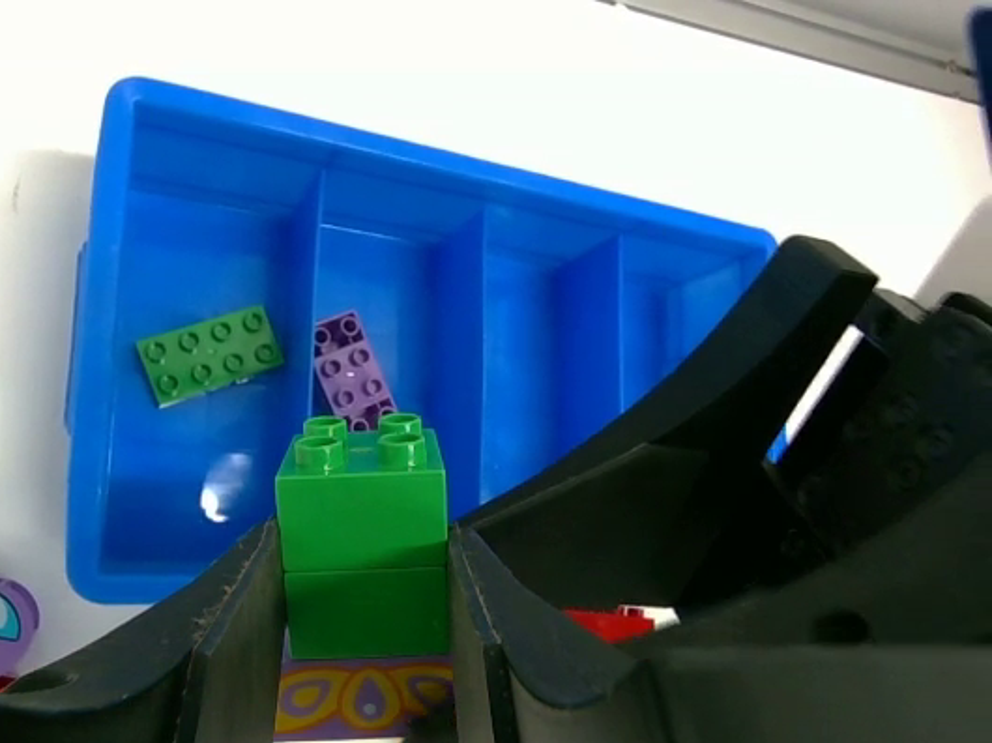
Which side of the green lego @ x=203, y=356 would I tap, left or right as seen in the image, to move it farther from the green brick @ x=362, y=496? Right.
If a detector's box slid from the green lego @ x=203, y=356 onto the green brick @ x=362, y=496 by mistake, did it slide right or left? Right.
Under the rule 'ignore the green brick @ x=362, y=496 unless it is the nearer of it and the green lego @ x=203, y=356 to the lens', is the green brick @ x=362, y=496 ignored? No.
